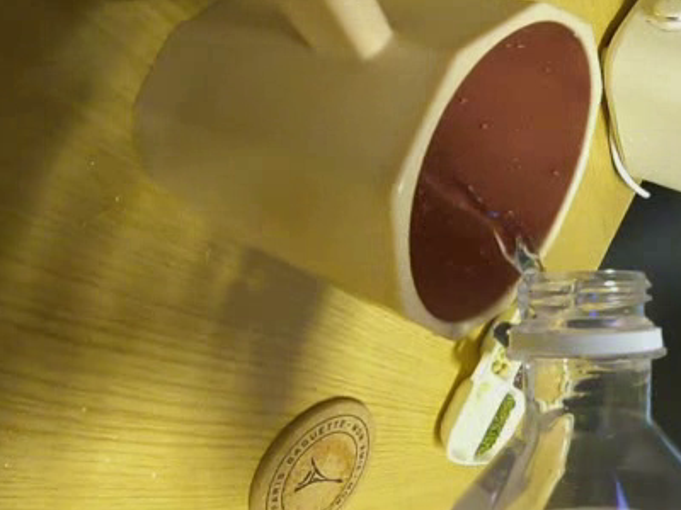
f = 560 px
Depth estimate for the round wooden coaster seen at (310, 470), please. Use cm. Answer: ~24.5 cm
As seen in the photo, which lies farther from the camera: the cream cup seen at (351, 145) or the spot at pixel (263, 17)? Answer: the spot at pixel (263, 17)
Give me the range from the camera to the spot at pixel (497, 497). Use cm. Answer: ~9.8 cm
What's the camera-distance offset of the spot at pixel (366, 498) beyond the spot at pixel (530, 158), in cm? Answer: ~17.3 cm
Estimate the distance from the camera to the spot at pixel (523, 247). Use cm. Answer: ~13.1 cm
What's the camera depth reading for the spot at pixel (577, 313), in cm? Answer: ~9.9 cm
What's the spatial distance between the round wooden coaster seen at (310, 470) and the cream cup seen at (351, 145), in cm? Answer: ~20.2 cm
